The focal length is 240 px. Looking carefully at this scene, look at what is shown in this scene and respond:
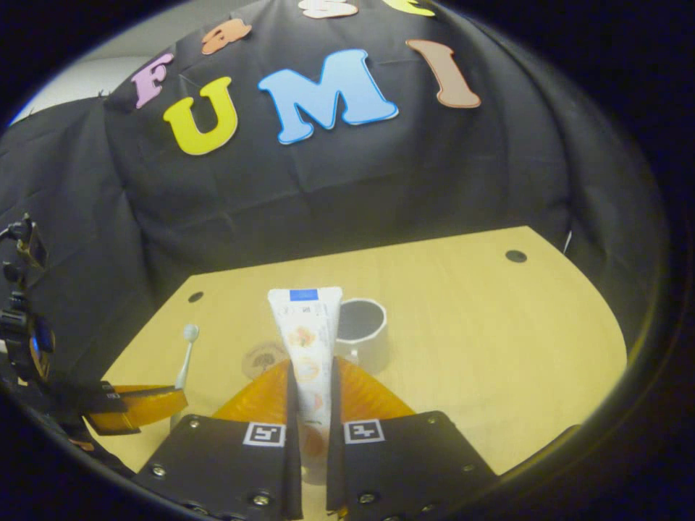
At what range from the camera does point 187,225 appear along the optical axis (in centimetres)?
73.8

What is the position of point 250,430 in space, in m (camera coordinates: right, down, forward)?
(-0.033, 0.072, 0.057)

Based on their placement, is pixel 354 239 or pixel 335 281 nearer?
pixel 335 281

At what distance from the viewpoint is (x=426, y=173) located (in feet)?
1.915

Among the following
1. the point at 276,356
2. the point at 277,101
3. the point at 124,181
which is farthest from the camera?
the point at 124,181

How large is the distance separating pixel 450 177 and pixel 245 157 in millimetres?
624

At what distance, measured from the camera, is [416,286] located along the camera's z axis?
457 mm

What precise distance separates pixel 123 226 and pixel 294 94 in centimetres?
89.9

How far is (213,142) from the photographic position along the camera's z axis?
59.6cm

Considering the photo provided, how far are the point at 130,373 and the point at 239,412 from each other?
49.7 centimetres

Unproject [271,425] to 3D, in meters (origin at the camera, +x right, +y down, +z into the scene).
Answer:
(-0.026, 0.072, 0.064)

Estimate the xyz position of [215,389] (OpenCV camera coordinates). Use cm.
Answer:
(-19.6, 22.9, 26.2)

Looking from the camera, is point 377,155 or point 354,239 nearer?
point 377,155

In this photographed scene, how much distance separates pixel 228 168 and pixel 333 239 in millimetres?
446

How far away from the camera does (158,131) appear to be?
53.4 cm

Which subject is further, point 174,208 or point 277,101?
point 174,208

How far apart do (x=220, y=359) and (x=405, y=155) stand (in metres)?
0.688

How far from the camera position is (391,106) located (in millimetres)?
487

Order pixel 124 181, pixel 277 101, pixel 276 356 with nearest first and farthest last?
pixel 276 356 → pixel 277 101 → pixel 124 181

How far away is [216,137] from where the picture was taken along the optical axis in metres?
0.587

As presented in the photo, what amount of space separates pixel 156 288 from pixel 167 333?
1.660 feet

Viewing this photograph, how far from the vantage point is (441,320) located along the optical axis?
354mm

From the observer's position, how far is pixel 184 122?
1.797 ft
